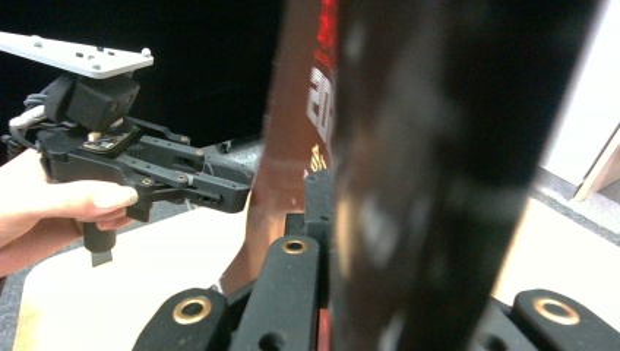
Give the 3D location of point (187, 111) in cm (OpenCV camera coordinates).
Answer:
(-50.2, -26.4, 131.5)

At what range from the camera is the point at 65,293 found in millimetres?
324

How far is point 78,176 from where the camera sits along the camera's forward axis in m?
0.202

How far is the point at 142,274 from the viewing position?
0.346m

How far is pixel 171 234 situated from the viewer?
39.3cm

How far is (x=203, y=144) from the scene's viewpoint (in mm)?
1446

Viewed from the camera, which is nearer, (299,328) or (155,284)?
(299,328)

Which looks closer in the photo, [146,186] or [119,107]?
[146,186]

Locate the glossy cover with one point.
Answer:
[410, 146]

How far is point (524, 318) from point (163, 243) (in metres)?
0.394

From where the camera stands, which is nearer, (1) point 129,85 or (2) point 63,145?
(2) point 63,145

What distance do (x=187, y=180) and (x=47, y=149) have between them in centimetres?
8.6

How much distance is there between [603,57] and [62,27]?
69.32 inches

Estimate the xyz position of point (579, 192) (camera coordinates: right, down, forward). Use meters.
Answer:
(1.094, 0.068, 1.272)

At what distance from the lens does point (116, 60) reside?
0.743 feet

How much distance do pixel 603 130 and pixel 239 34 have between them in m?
1.394

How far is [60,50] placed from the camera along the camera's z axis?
0.672ft

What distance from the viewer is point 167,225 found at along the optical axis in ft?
1.331
